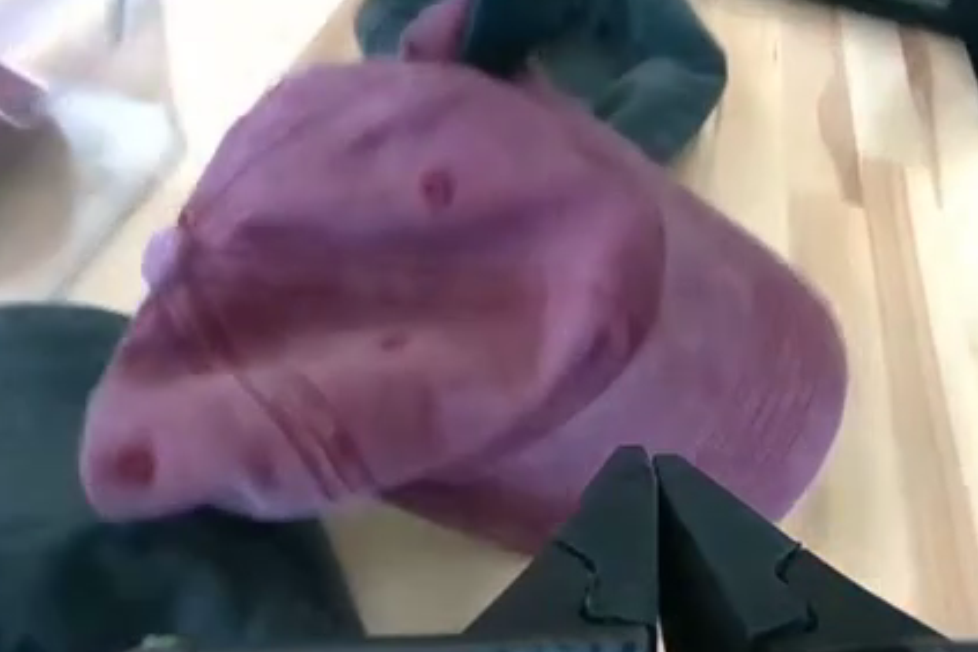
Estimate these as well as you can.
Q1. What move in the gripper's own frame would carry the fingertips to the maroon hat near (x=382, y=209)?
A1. 7 cm left; 2 cm up; 10 cm forward

